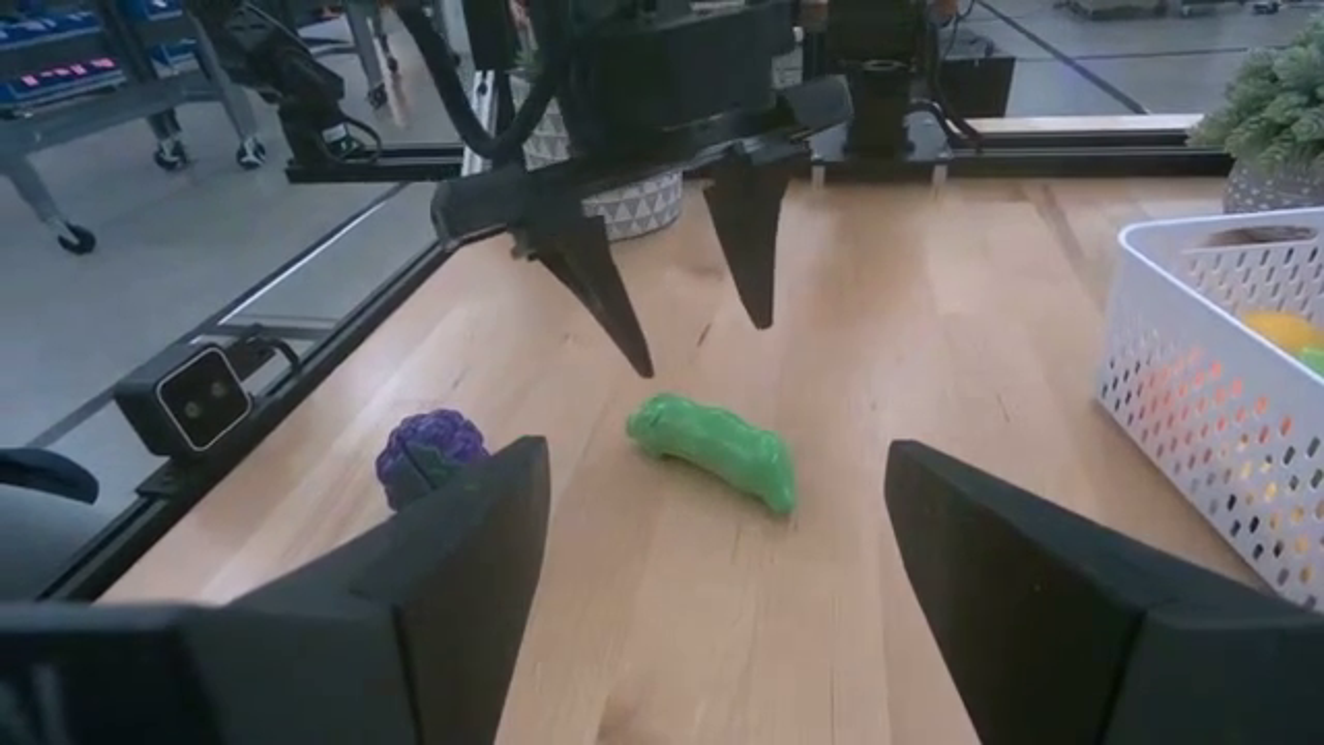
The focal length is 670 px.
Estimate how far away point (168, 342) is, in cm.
219.7
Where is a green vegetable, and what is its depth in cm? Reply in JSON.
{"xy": [712, 450], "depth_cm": 30.6}
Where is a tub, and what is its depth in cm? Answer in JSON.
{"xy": [1221, 363], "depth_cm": 25.0}
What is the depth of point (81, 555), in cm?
30.6
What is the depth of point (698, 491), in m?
0.31
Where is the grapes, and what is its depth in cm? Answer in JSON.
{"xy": [431, 454], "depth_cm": 28.4}
